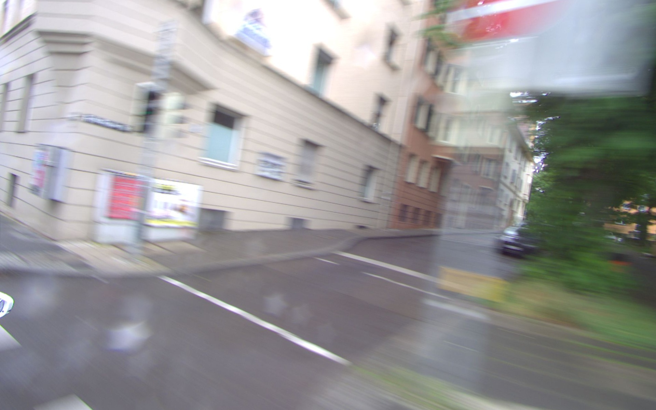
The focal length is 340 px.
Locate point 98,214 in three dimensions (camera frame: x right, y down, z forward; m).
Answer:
(-4.80, 0.00, 7.00)

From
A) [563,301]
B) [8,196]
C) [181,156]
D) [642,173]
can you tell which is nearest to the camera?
[563,301]

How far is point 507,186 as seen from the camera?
42.0 metres

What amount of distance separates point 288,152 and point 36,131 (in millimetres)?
6729

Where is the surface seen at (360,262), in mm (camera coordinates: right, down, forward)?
(833, 1240, 9003)

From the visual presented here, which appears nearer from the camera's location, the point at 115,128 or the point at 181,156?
the point at 115,128

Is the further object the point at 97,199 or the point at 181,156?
the point at 181,156

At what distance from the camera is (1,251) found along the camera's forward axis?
549 centimetres

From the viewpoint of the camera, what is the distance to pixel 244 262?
7230 mm

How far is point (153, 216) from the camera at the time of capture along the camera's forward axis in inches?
302

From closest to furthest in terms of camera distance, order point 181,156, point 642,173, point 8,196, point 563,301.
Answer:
1. point 563,301
2. point 642,173
3. point 181,156
4. point 8,196

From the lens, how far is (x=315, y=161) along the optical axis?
12.8m

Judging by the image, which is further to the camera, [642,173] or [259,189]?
[259,189]

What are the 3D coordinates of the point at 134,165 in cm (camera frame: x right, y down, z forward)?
(-441, -106, 763)

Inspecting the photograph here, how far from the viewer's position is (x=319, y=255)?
9164mm

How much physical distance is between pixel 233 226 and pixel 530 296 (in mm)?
7717

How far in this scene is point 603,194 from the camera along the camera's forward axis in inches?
311

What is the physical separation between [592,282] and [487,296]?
7.06 feet

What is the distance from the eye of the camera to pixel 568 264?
8263 mm

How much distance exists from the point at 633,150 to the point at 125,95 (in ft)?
32.1

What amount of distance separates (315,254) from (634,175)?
7.13 metres

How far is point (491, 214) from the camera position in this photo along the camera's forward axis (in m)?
37.8

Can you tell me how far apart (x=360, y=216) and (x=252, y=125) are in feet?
23.8
